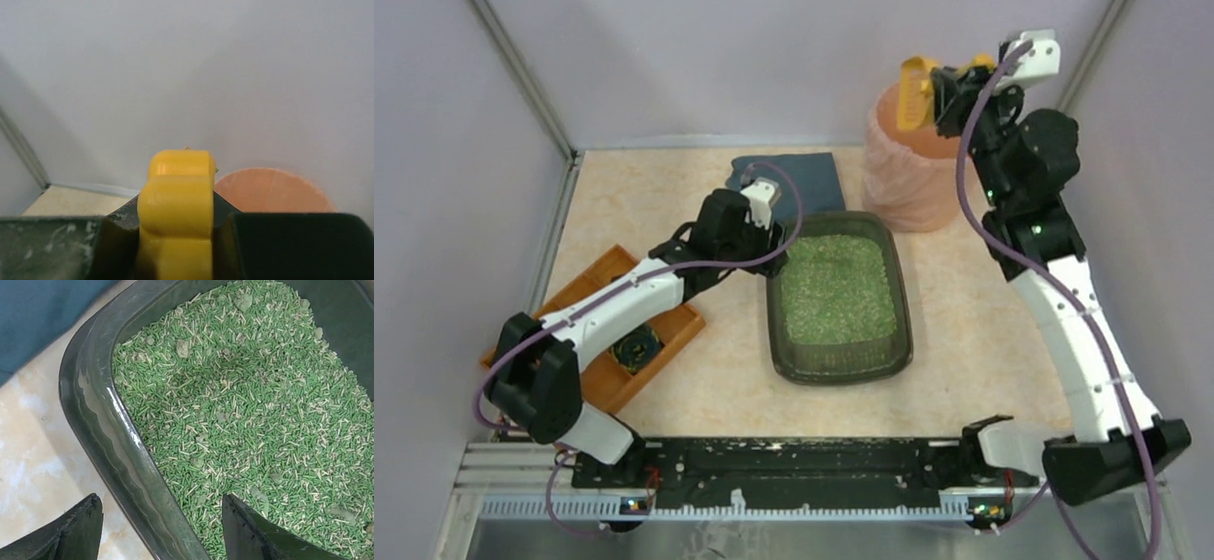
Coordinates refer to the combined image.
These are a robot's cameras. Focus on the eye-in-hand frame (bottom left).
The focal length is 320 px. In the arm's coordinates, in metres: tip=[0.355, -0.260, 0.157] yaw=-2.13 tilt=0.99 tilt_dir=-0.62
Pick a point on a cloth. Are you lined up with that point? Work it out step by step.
Cloth: at (0, 313)
Spot straight below the gripper: (156, 502)
Offset right in the picture ≈ -0.121 m
Offset up in the picture ≈ 0.148 m
Picture right, in the arm's axes = (cos(yaw), sin(yaw)) = (cos(-2.13), sin(-2.13)) = (-0.531, -0.848)
Picture up, in the arm's axes = (-sin(yaw), cos(yaw)) = (0.848, -0.531)
Move = offset right * picture right + offset up * picture up = -0.121 * (-0.531, -0.848) + 0.148 * (0.848, -0.531) = (0.190, 0.024) m
Target = tip + move = (0.355, -0.260) + (0.190, 0.024) = (0.545, -0.236) m
Distance to move = sqrt(0.190^2 + 0.024^2) = 0.192 m
Lined up (within 0.02 m)? 0.192 >= 0.02, so no
